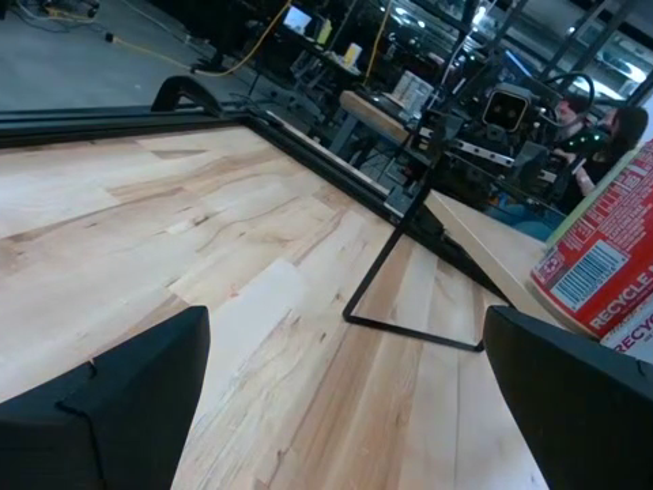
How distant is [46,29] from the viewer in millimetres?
2910

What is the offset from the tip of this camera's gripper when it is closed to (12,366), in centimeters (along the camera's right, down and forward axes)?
(-16.7, 4.2, 10.8)

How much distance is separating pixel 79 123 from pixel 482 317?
55.8 centimetres

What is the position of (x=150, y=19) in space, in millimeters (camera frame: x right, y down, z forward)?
(-1686, -2152, 4138)

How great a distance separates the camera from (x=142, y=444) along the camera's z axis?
7.0 cm

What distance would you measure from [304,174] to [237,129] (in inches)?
5.31

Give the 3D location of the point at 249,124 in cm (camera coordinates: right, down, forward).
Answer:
(-13.8, -21.4, 78.4)

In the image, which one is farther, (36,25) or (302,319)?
(36,25)

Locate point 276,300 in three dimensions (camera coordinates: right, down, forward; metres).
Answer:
(-0.045, 0.050, 0.398)

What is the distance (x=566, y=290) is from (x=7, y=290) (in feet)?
1.093

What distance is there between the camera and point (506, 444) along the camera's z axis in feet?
1.339

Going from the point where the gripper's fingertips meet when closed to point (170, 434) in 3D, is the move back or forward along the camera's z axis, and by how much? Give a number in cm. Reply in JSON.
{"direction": "back", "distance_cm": 2.8}

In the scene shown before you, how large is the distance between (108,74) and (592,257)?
3.226 meters

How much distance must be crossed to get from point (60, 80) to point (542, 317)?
2.820 m

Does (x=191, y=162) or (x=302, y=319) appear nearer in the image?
(x=302, y=319)

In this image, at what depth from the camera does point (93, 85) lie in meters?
2.560

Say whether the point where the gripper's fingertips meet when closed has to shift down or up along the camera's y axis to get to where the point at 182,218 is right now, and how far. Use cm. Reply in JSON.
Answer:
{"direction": "up", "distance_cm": 4.6}

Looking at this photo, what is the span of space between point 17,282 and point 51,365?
6.6 centimetres

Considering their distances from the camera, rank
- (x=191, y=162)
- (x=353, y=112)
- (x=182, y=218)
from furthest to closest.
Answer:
(x=353, y=112) → (x=191, y=162) → (x=182, y=218)

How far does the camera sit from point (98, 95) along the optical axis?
2.480 m

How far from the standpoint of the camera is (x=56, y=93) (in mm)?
2230

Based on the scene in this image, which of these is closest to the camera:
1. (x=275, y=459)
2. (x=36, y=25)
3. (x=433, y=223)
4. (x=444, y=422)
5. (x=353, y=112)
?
(x=275, y=459)

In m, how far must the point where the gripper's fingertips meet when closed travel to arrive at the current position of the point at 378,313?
0.376

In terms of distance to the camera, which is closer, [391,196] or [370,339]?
[370,339]

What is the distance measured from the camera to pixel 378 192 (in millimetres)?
821

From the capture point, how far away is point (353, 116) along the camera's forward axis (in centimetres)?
216.3

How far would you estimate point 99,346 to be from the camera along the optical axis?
0.843 ft
